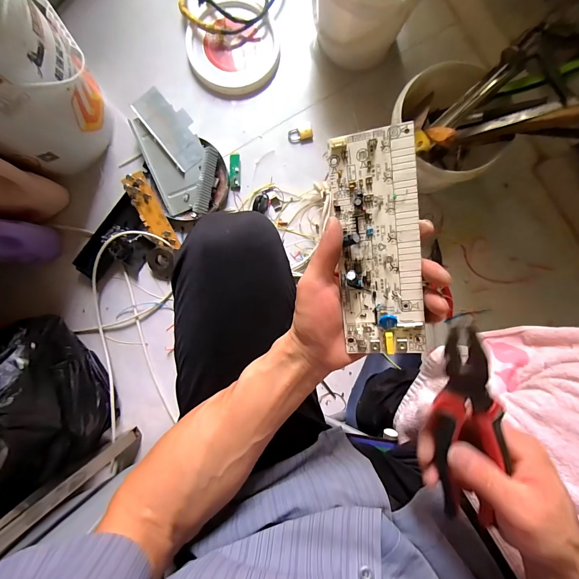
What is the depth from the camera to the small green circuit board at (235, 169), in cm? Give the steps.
Edge pixels: (235, 152), (235, 191)
Physical size across the view ≈ 9.4 cm
Size in pixels = 191 − 152 = 39 px
Focal length ≈ 310 px
Depth = focal length × physical size ÷ size in pixels = 310 × 9.4 ÷ 39 = 74.7 cm
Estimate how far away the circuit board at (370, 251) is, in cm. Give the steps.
Edge pixels: (370, 129), (383, 352)
Physical size across the view ≈ 19.1 cm
Size in pixels = √((383 − 370)² + (352 − 129)²) = 223 px
Depth = focal length × physical size ÷ size in pixels = 310 × 19.1 ÷ 223 = 26.6 cm
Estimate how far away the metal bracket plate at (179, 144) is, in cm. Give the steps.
Edge pixels: (151, 88), (205, 214)
Physical size across the view ≈ 32.9 cm
Size in pixels = √((205 − 151)² + (214 − 88)²) = 137 px
Depth = focal length × physical size ÷ size in pixels = 310 × 32.9 ÷ 137 = 74.4 cm
